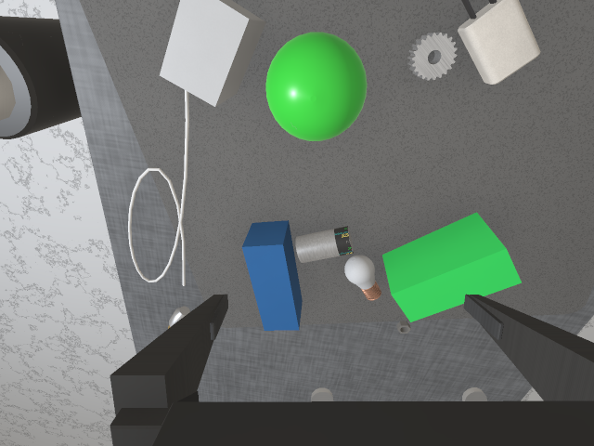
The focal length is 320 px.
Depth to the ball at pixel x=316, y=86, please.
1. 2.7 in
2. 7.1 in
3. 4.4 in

2

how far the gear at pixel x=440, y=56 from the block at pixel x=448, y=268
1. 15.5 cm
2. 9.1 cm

1

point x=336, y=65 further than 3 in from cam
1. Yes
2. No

1

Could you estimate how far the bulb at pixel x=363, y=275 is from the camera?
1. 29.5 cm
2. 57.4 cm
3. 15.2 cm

1

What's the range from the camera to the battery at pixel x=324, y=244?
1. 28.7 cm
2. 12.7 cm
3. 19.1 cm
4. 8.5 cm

1

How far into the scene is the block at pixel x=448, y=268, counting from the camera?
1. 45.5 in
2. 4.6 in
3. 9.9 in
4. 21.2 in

3

